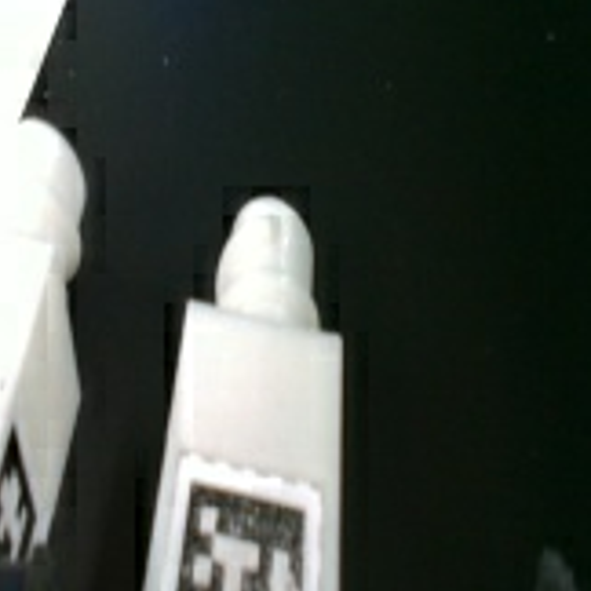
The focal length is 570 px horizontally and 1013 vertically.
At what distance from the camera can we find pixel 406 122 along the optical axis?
187 millimetres

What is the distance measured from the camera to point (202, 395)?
102mm

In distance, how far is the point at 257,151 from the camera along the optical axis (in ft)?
0.57

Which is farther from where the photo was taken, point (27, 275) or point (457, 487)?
point (457, 487)

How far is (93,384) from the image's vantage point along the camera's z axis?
0.13 meters

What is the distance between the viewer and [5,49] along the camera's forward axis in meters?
0.18

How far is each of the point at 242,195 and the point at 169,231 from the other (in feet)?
0.07

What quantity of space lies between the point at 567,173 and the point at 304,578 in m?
0.13

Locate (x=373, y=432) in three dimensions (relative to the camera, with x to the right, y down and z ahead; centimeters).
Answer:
(1.9, 1.8, 13.9)

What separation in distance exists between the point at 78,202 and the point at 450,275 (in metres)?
0.10

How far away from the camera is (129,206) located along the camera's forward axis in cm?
15.8

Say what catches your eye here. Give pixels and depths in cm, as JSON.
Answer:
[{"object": "leg", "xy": [257, 443], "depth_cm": 9.9}]

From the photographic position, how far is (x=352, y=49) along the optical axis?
0.20 meters

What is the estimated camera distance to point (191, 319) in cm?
10.8

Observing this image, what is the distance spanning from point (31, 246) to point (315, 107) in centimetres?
9.9

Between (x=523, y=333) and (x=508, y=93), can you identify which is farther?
(x=508, y=93)

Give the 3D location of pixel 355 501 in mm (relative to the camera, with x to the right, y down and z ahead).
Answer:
(14, 26, 131)

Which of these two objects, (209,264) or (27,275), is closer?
(27,275)
